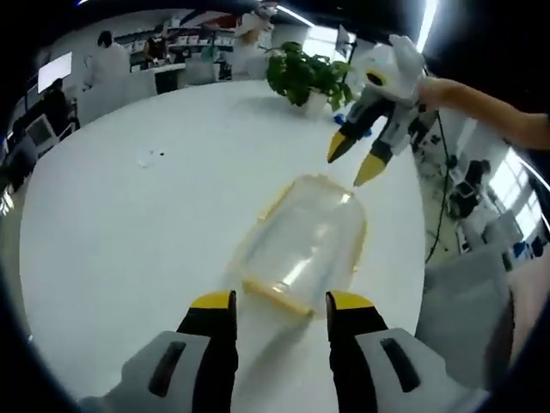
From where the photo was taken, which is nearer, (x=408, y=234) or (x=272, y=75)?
(x=408, y=234)

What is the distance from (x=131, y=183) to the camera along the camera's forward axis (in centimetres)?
25.4

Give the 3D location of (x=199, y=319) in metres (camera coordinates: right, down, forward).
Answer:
(-0.040, 0.056, 0.071)

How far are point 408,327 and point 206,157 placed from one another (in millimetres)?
489

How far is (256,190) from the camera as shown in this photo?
0.31 meters

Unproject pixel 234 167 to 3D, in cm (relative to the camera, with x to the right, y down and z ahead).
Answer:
(-9.0, -7.6, 34.3)

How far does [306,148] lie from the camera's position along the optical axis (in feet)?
1.52

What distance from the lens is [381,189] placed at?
1.384ft

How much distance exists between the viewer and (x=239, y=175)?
12.92 inches

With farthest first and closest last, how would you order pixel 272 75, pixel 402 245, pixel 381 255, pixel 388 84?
pixel 272 75 > pixel 402 245 > pixel 381 255 > pixel 388 84

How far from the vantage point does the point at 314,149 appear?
474 millimetres

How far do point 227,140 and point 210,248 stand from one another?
286mm

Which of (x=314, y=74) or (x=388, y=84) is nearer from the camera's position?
(x=388, y=84)

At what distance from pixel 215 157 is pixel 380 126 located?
3.625ft

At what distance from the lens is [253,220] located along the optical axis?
0.27 metres

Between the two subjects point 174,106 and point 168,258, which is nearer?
point 168,258

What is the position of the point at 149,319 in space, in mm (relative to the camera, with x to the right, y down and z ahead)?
(-148, 127, 135)

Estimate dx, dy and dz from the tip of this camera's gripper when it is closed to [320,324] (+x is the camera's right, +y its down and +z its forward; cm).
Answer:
(5.0, 9.1, 5.8)

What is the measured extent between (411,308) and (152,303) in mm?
375

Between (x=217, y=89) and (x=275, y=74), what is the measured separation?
1.260 ft

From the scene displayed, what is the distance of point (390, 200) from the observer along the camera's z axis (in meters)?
0.40

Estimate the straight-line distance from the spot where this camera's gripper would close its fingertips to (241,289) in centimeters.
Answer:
9.5

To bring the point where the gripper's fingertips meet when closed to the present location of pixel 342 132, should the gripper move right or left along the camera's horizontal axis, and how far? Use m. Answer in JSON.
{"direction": "right", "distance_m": 0.093}

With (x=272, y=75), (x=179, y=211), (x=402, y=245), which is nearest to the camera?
(x=179, y=211)

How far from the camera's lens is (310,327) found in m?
0.18

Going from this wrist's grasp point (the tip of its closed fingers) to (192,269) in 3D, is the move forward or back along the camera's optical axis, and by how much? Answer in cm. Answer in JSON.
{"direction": "forward", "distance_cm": 7.0}

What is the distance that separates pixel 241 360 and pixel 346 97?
34.48 inches
